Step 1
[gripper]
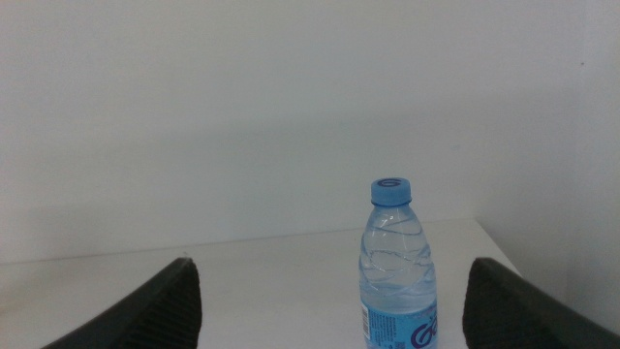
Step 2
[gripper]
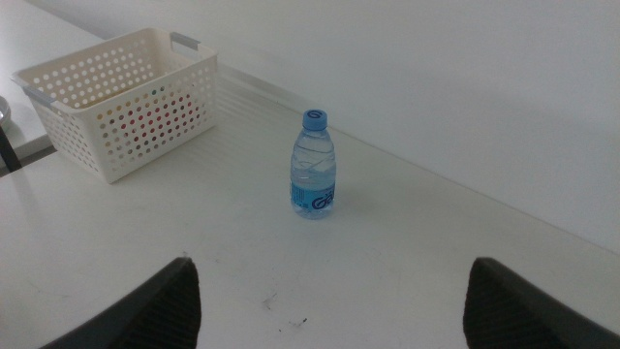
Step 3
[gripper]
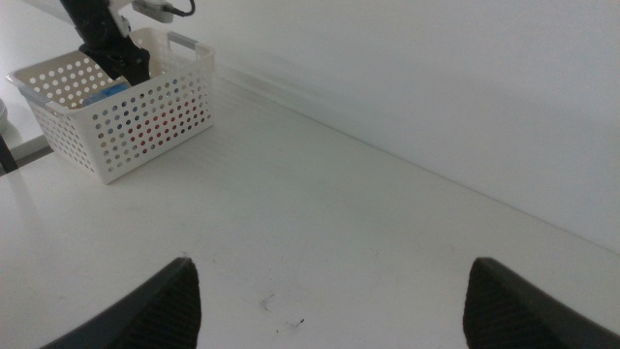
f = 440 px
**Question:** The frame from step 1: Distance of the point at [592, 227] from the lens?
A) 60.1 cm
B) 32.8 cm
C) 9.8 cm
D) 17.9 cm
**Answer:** A

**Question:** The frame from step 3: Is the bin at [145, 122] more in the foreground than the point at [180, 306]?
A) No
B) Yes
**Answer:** A

